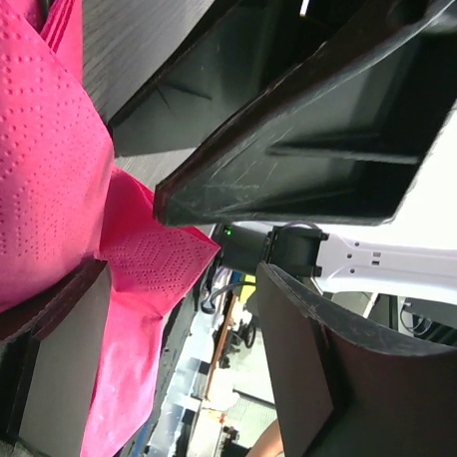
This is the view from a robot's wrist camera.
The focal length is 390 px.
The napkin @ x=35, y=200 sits 7.4 cm from the gripper's fingertips.
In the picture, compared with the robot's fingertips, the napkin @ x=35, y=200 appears higher.
